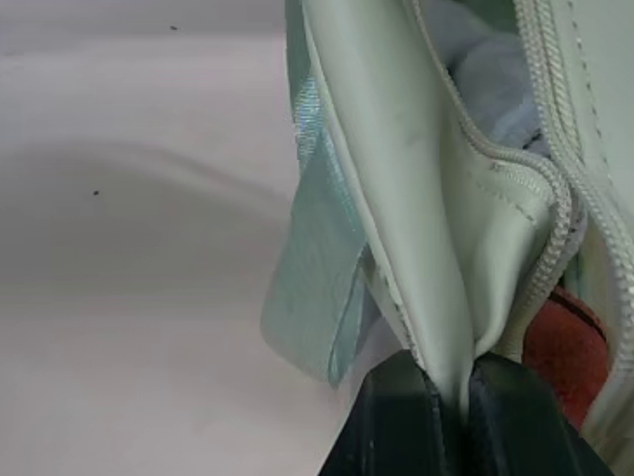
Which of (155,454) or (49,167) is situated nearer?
(155,454)

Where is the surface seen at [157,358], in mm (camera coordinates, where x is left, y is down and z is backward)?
(56, 43, -244)

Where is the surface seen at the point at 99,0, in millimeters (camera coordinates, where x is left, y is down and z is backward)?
(108, -118, -364)

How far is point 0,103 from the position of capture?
319 millimetres

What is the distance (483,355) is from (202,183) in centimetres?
21.8

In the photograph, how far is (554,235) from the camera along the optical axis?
9.9 cm

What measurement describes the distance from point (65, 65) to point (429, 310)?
0.294 metres

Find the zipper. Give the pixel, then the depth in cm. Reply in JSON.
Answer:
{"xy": [561, 212], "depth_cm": 10.0}

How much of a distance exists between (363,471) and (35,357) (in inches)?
8.07

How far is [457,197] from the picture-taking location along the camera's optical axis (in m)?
0.100

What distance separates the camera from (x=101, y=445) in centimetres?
22.5

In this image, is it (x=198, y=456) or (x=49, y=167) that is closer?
(x=198, y=456)

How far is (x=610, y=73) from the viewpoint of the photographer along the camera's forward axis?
4.71 inches

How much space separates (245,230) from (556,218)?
189 millimetres

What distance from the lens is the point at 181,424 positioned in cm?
22.9

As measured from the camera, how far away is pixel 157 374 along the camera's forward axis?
0.240m

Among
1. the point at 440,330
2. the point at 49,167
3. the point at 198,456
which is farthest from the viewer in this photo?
the point at 49,167

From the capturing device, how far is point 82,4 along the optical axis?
14.23 inches
